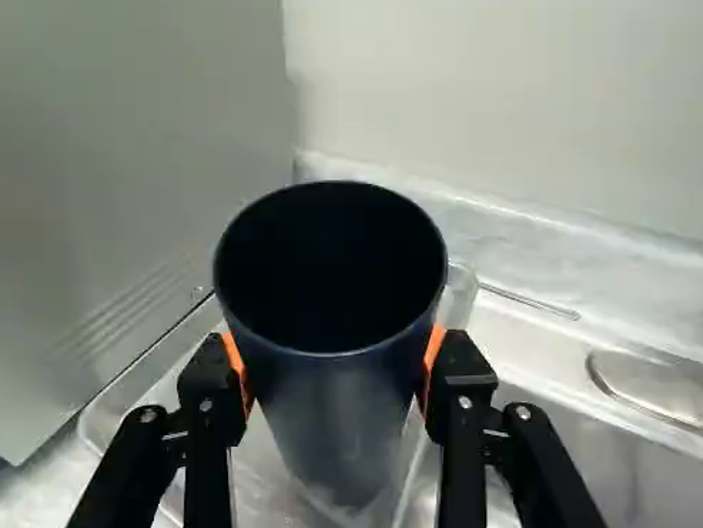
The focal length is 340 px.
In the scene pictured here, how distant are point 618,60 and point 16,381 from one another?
19.29 inches

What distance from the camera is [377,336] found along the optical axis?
190 millimetres

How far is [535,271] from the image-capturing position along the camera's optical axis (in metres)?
0.39

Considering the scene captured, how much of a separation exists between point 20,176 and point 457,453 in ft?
0.77

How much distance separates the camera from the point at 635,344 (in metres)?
0.35

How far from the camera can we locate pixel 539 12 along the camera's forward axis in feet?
0.93

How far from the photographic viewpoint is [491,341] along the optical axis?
351 mm

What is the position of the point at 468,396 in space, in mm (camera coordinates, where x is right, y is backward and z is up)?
(43, -129, -49)

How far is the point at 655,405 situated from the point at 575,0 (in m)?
0.34

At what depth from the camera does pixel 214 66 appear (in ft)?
0.83

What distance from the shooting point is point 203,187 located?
284 millimetres

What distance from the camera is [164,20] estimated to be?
0.21 m

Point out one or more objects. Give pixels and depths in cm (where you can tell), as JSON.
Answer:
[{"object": "clear tray", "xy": [147, 383]}, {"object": "cup", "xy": [341, 391], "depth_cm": 10.5}]

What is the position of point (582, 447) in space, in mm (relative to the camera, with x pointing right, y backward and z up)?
(202, -312, -161)

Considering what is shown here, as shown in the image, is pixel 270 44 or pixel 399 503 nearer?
pixel 399 503

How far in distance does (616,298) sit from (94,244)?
0.47 m

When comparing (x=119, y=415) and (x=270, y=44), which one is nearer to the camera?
(x=119, y=415)
